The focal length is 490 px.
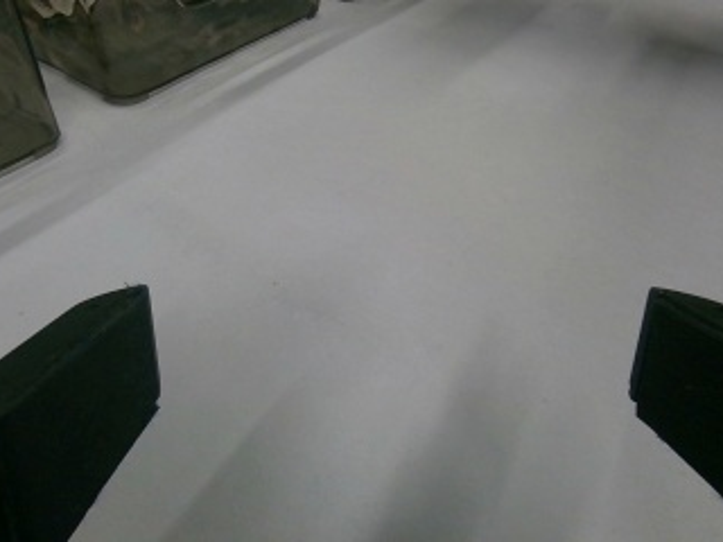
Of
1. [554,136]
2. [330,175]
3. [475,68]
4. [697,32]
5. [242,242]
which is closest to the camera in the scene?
[242,242]

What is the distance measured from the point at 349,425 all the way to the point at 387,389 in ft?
0.052

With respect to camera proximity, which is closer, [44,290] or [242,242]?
[44,290]

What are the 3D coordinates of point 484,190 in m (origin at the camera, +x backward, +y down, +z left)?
(-0.208, -0.034, -0.052)

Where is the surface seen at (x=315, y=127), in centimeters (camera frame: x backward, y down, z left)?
(-21.7, -6.3, 2.1)

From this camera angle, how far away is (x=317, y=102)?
23.0 cm

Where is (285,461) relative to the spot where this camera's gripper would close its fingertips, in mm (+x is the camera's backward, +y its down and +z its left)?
(-9, 40, 26)

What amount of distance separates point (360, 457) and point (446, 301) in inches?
2.40

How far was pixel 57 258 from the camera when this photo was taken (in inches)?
5.90

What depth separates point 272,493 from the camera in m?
0.117

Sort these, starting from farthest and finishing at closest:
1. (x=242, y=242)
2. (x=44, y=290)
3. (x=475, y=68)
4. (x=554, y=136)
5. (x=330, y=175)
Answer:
(x=475, y=68)
(x=554, y=136)
(x=330, y=175)
(x=242, y=242)
(x=44, y=290)

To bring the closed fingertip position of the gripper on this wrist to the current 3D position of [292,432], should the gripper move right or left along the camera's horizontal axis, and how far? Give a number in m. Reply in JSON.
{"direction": "left", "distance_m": 0.025}

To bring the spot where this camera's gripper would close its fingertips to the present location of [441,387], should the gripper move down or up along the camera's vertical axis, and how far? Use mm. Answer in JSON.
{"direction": "down", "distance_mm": 27}

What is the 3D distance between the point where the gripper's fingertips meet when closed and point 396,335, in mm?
41

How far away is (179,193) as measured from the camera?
17.7 cm

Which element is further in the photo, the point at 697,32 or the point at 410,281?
the point at 697,32

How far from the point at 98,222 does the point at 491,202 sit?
0.487 ft

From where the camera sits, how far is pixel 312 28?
0.278 m

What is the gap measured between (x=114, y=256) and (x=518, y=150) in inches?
7.06

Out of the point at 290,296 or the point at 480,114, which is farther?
the point at 480,114

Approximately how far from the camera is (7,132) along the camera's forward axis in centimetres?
16.1

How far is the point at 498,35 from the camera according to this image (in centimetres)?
31.7

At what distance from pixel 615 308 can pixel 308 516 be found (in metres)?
0.128

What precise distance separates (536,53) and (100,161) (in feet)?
0.856

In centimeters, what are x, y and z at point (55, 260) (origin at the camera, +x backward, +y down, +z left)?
(-14.9, -0.3, 9.5)

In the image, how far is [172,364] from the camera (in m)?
0.134

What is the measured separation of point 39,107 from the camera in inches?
6.56
